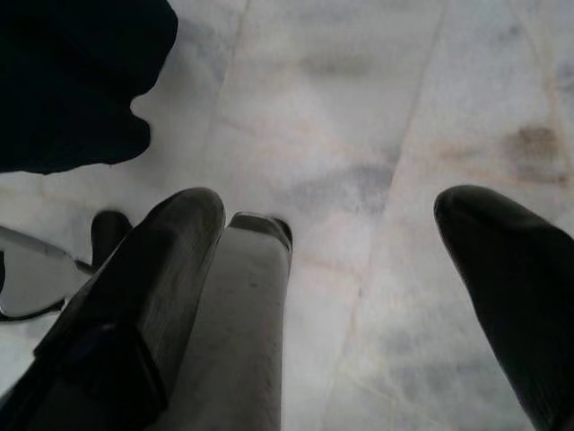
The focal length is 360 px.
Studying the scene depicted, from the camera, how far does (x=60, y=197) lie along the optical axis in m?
0.631

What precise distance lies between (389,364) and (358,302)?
0.115 metres

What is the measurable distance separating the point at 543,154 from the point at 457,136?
0.145 meters

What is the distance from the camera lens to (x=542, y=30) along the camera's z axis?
601mm

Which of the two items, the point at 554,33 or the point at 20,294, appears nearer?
the point at 20,294

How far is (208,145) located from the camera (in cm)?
62.0

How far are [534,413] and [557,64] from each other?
28.37 inches

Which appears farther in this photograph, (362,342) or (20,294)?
(362,342)

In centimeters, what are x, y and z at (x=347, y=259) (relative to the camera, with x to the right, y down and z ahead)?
(9.5, 8.2, 60.6)

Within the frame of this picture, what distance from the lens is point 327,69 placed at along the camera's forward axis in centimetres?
61.3

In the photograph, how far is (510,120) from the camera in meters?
0.605

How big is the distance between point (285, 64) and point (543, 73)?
427 mm

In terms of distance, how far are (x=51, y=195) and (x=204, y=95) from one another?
0.321 meters

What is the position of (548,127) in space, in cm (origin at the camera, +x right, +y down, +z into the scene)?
(42.8, -13.7, 60.4)

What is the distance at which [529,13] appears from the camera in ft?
1.973

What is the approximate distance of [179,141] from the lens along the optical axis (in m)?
0.623

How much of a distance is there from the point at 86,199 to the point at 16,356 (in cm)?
30.5

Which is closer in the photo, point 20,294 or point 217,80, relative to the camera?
point 20,294

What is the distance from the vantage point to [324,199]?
2.005 feet

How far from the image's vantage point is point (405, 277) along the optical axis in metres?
0.606

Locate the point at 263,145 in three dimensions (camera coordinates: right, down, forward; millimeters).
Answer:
(-46, -109, 616)
